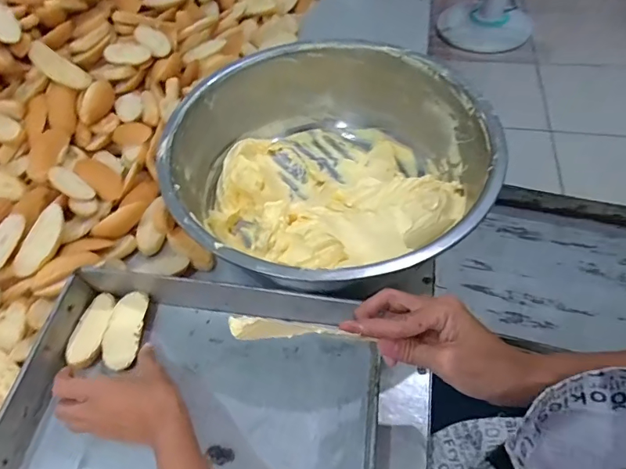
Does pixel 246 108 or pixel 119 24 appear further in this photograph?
pixel 119 24

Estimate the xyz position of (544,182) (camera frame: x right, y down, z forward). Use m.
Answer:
(0.931, -0.211, 1.850)

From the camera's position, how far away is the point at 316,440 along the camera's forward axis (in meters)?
0.45

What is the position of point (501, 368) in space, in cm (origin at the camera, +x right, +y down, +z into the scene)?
(13.9, 10.0, 33.7)

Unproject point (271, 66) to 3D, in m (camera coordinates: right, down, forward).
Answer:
(-0.059, -0.240, 0.621)

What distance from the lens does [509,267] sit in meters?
0.93

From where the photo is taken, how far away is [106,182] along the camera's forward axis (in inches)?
23.72

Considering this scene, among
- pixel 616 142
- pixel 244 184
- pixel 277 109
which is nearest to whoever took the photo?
pixel 244 184

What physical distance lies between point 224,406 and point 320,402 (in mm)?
103

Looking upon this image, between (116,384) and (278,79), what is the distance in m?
0.46

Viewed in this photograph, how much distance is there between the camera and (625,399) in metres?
0.23

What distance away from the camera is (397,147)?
0.67 meters

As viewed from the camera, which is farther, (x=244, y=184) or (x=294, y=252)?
(x=244, y=184)

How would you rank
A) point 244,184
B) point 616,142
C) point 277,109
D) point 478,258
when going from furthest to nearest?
point 616,142
point 478,258
point 277,109
point 244,184

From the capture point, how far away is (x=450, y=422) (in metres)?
0.48

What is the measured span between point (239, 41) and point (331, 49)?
0.915 feet

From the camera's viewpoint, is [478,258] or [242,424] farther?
[478,258]

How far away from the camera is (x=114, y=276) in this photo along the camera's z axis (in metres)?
0.50

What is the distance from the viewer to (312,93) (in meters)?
0.67

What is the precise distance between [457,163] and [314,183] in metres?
0.19

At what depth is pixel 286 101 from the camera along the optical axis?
2.194ft

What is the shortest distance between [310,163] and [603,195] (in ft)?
5.62

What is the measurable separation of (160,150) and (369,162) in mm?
311
